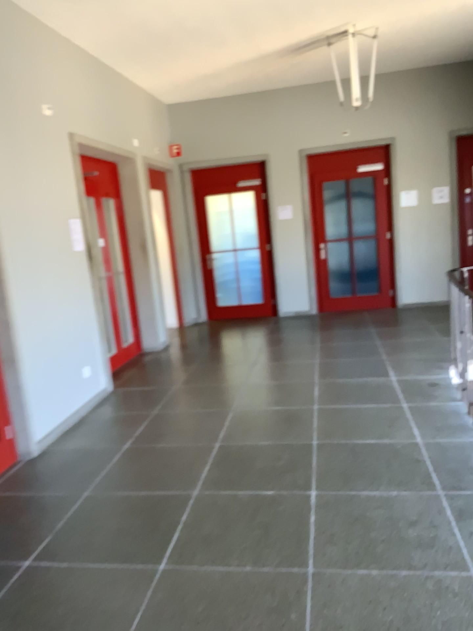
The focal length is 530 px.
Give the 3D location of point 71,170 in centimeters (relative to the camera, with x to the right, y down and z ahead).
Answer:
(-152, -128, 492)

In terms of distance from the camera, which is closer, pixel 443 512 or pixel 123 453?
pixel 443 512

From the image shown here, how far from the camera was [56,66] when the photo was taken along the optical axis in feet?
15.7

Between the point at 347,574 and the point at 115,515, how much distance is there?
1.31m

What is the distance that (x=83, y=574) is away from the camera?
2447mm

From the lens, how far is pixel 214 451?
3625 millimetres

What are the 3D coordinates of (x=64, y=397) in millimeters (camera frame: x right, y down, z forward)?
(-1421, 732, 4402)

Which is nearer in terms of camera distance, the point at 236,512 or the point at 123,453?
the point at 236,512

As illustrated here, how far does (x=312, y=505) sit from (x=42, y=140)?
3498mm

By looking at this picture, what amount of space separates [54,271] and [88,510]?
215 cm

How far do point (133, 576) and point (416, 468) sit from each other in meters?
1.72

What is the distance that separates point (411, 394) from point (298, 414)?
0.97m

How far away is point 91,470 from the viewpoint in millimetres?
3494

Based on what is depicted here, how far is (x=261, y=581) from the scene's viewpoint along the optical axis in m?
2.29

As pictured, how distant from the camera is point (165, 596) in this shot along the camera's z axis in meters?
2.25

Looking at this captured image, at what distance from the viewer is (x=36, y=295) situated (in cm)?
414

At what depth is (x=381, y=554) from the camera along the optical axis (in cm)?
239

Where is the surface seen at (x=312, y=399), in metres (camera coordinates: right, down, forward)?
(0.65, 0.76, 4.43)

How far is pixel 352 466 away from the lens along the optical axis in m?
3.23

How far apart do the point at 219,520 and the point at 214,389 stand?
223 centimetres
